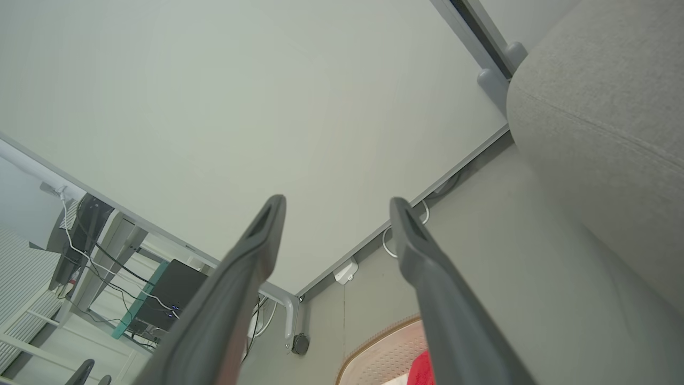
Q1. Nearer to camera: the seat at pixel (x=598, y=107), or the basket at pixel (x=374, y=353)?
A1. The seat is closer.

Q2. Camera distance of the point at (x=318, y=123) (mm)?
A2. It's roughly 662 millimetres from the lens.

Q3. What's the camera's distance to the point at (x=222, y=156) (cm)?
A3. About 70.2 centimetres from the camera.

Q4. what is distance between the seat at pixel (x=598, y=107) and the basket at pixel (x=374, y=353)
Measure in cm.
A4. 52.2 centimetres

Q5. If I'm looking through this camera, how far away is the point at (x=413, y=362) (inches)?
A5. 19.5 inches.

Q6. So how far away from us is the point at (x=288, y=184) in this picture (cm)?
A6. Its depth is about 75.2 centimetres.

